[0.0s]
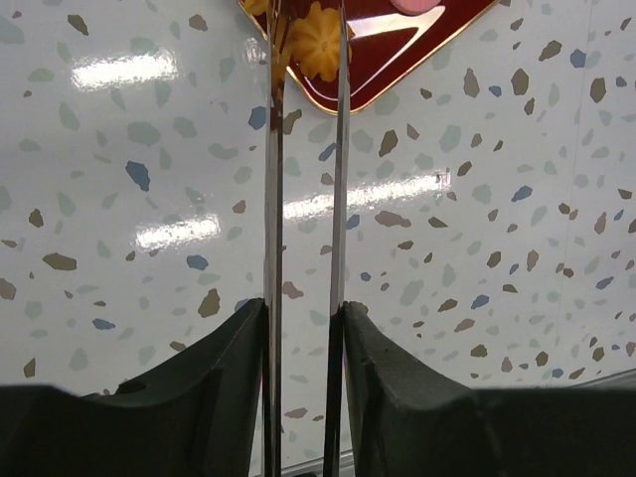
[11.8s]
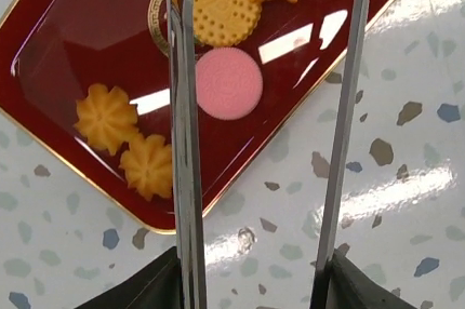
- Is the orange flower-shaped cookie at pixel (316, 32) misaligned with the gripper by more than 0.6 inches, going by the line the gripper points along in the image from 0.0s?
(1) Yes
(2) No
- 1
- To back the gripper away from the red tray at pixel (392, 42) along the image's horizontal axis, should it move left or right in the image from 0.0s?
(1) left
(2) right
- 1
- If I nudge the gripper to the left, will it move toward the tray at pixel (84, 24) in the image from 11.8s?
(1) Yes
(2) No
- 1
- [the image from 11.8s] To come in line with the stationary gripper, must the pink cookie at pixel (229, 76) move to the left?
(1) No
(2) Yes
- 1
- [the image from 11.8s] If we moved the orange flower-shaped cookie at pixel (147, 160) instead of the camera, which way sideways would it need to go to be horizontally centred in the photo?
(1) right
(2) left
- 1
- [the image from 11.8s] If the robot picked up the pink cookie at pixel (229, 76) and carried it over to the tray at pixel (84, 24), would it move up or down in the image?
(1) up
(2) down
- 1
